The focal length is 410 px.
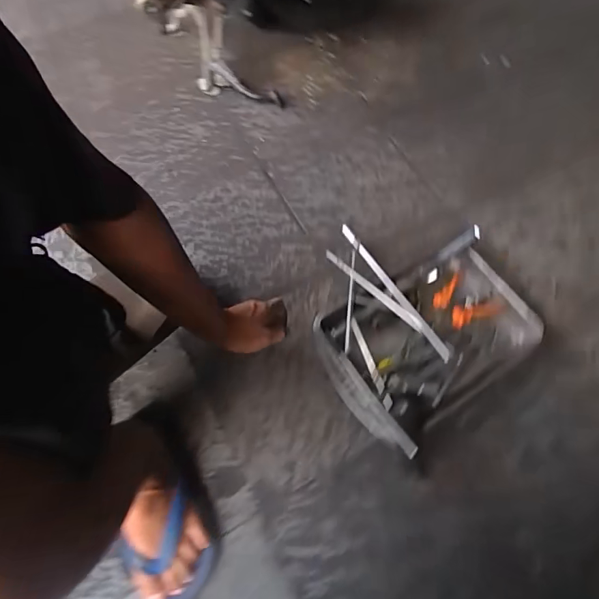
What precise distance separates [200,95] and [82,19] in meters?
0.411

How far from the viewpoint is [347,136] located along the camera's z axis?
2.978 ft

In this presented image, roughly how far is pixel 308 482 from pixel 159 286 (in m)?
0.367

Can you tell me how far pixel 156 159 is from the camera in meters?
0.858

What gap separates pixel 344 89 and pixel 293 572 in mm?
977

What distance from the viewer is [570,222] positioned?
815mm

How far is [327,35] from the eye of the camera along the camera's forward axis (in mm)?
1021

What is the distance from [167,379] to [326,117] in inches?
26.23

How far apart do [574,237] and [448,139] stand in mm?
330

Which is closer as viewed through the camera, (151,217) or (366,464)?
(151,217)

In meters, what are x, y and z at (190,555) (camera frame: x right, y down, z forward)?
(-0.145, 0.342, 0.544)

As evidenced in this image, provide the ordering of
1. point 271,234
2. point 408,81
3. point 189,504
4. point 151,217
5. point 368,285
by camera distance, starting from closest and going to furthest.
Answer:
point 151,217 → point 189,504 → point 368,285 → point 271,234 → point 408,81

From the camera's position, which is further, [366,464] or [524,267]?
[524,267]

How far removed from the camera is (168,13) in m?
0.957

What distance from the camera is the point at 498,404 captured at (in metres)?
0.682

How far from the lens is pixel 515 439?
2.144 ft

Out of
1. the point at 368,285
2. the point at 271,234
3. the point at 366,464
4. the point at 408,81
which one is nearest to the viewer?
the point at 366,464

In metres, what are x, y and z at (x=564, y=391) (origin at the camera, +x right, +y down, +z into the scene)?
(0.447, 0.155, 0.688)

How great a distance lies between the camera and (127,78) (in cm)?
94.2

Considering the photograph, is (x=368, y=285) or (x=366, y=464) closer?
(x=366, y=464)

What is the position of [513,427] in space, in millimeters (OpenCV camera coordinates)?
(347, 207, 662)

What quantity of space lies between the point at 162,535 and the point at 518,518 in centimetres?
51.1

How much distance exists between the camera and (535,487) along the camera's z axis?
61.4cm
